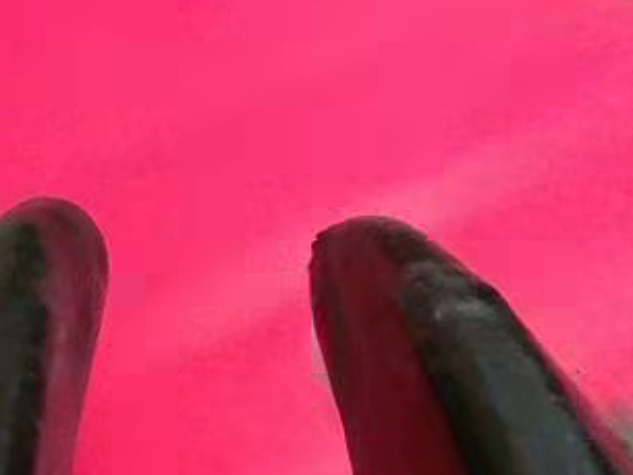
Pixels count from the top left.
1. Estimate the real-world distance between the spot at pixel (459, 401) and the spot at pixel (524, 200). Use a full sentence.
The distance of the spot at pixel (459, 401) from the spot at pixel (524, 200) is about 150 mm.
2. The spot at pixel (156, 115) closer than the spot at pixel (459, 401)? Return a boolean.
false
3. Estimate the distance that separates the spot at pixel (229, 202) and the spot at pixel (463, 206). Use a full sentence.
The Euclidean distance from the spot at pixel (229, 202) to the spot at pixel (463, 206) measures 56 mm.
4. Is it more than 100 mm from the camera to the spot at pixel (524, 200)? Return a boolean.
true
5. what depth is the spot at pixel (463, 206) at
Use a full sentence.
The distance between the lens and the spot at pixel (463, 206) is 205 mm.
